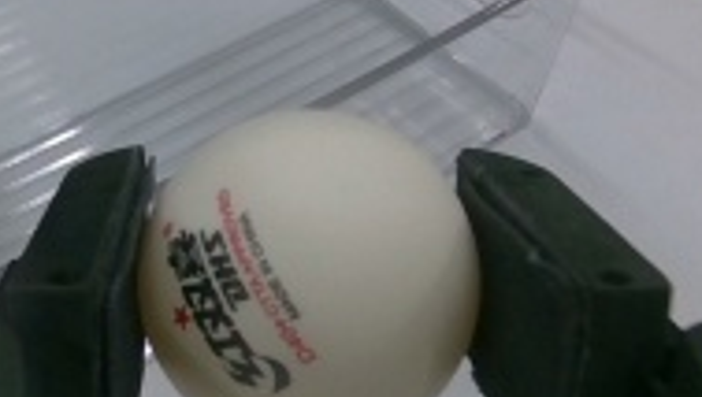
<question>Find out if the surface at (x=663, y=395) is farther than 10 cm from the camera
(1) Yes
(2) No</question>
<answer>2</answer>
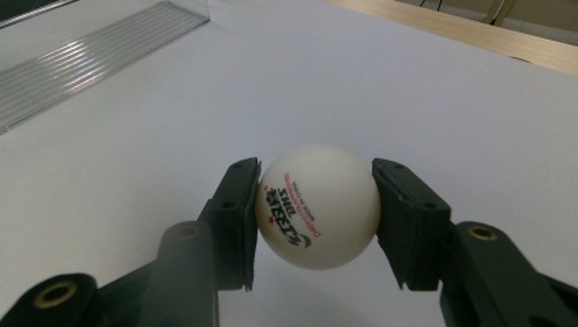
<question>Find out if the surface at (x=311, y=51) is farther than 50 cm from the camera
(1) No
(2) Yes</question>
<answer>1</answer>
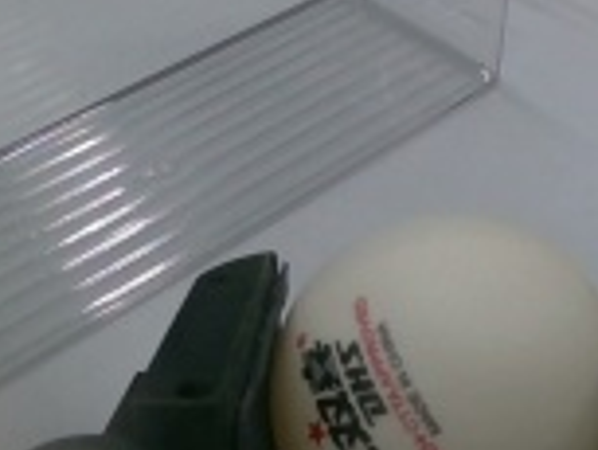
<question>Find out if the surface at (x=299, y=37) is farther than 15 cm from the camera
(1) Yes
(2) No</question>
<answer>1</answer>
